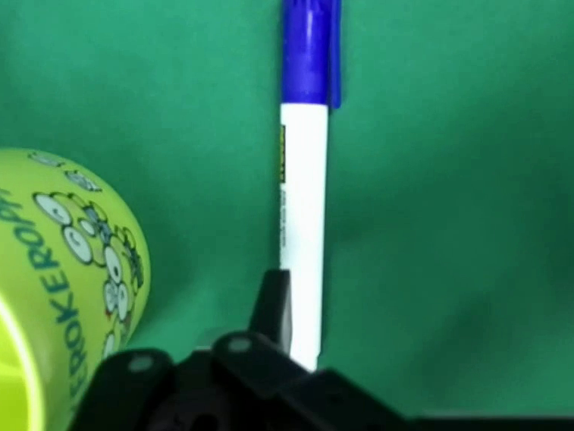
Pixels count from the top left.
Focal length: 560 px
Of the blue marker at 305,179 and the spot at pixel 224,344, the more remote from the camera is the blue marker at 305,179.
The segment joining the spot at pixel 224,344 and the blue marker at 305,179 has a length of 8 cm.
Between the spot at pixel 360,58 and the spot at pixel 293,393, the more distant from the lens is the spot at pixel 360,58.
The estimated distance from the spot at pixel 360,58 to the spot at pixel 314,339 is 10 cm.
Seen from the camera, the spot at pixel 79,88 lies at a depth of 19 cm.
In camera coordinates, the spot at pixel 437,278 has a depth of 20 cm.
